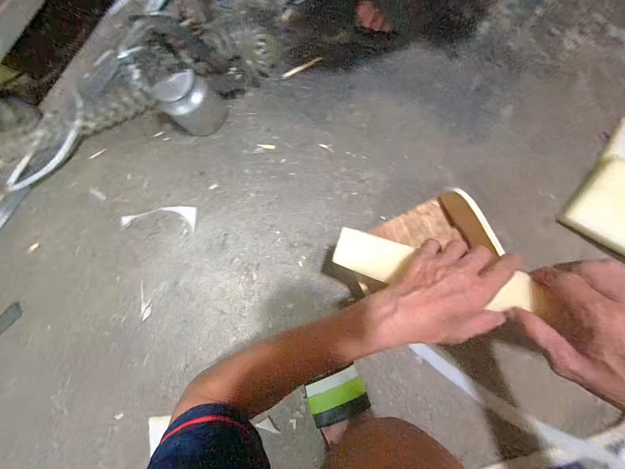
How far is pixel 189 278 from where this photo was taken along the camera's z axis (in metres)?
0.581

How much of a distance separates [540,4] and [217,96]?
67.2cm

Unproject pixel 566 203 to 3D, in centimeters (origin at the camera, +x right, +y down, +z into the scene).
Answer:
(45.2, -5.5, 47.5)

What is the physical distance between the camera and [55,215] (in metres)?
0.656

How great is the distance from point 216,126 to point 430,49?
47.3 cm

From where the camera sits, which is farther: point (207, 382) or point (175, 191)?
point (175, 191)

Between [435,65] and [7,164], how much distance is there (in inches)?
41.33

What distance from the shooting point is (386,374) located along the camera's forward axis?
50.4 cm

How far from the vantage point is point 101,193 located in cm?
62.6

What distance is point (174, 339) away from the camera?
0.571m

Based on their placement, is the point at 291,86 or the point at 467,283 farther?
the point at 291,86

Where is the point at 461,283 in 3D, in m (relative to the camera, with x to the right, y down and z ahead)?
(0.144, 0.047, 0.257)

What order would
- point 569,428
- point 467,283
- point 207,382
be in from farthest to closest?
point 569,428, point 207,382, point 467,283

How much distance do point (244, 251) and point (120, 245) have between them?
0.980ft

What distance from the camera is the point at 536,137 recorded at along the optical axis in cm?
49.0

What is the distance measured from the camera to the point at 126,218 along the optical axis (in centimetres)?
60.6

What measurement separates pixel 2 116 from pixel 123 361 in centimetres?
62.2

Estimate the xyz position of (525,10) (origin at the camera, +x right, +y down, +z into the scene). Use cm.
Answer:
(41.7, -43.8, 52.3)

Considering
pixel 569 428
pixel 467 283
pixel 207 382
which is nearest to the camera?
pixel 467 283

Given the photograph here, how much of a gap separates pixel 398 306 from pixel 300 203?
338 mm

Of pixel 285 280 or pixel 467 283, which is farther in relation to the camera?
pixel 285 280

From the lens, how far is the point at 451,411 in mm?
488

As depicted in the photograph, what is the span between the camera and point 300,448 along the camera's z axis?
0.506m
